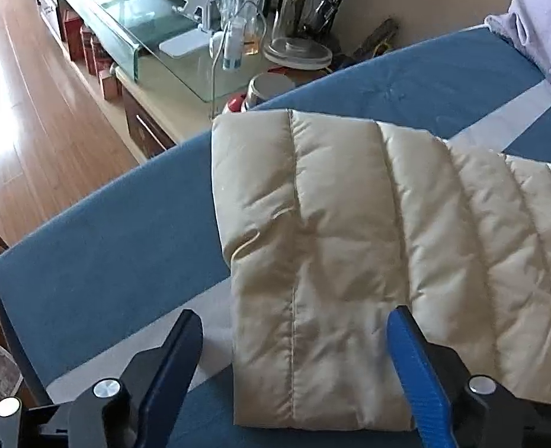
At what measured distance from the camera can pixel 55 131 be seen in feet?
3.379

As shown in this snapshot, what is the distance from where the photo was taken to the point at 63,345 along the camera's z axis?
4.52 inches

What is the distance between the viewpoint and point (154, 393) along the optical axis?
0.075m

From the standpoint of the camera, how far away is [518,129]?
0.771 ft

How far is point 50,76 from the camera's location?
116.8cm

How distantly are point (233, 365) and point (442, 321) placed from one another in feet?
0.252

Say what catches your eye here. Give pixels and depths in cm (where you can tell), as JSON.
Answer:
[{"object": "glass shelf", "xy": [132, 9]}, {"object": "blue bed", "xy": [108, 245], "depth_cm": 13.9}]

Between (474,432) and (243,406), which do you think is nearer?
(474,432)

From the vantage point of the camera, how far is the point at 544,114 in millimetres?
264

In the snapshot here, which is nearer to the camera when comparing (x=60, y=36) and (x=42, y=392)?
(x=42, y=392)

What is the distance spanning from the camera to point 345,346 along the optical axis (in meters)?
0.117

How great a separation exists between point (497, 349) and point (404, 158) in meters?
0.095

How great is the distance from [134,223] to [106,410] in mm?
93

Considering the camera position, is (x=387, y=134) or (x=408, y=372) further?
(x=387, y=134)

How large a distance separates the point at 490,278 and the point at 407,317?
60mm

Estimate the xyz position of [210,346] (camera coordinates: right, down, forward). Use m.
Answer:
(-0.024, 0.044, 0.125)

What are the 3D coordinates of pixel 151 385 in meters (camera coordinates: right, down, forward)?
(-0.030, 0.038, 0.077)

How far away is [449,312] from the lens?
12.4 cm
